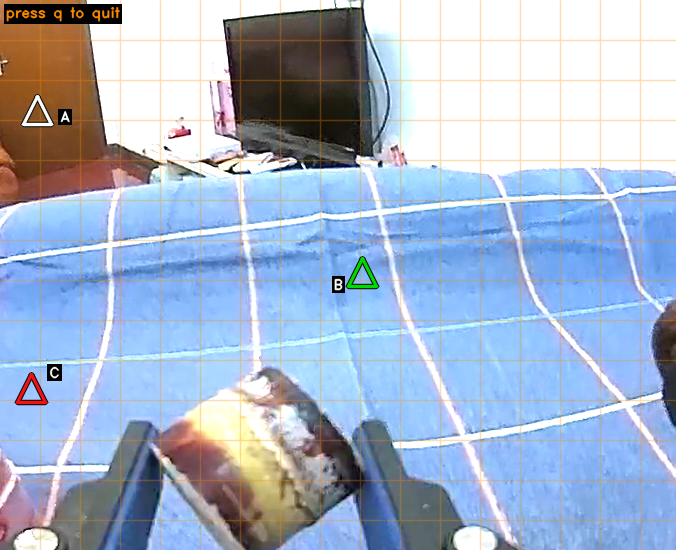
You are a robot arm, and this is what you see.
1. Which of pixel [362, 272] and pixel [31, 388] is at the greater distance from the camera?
pixel [362, 272]
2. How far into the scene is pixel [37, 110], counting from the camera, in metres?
3.64 meters
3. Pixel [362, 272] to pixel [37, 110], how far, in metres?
4.17 meters
